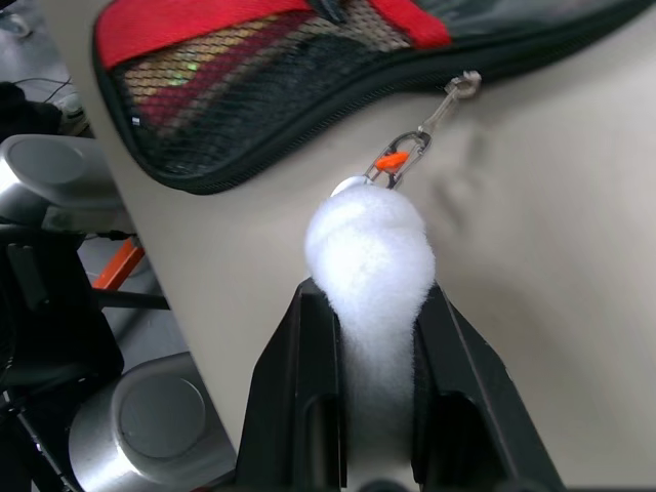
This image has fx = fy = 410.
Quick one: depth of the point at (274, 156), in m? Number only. 0.16
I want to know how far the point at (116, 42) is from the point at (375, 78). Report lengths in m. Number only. 0.11
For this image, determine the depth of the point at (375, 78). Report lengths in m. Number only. 0.15
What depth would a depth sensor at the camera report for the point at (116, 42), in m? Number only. 0.17
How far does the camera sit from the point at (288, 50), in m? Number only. 0.16
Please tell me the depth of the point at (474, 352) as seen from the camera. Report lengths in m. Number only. 0.06
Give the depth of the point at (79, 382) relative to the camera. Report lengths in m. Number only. 0.31
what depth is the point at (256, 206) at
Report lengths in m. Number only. 0.17
